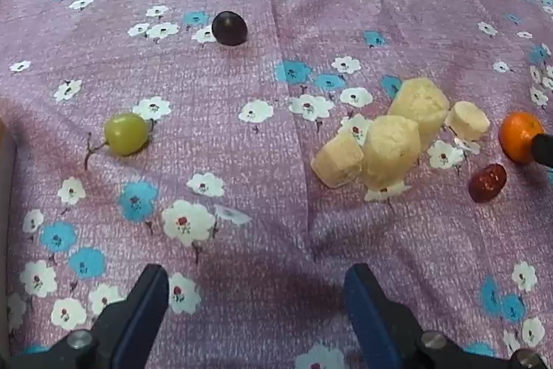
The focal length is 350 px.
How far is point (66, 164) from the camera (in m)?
0.189
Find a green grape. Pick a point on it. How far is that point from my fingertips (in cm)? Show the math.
Where the fingertips would meet: at (254, 271), depth ≈ 13.1 cm
Green grape: at (126, 132), depth ≈ 18.8 cm
Ahead = object depth - fingertip depth = 18.8 - 13.1 = 5.7 cm
Right of the fingertips ≈ -7.3 cm
Down from the fingertips ≈ -6.2 cm
Distance = √(ahead² + right² + down²) = √(5.7² + (-7.3)² + (-6.2)²) = 11.1 cm
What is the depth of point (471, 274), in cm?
15.5
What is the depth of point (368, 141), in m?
0.170
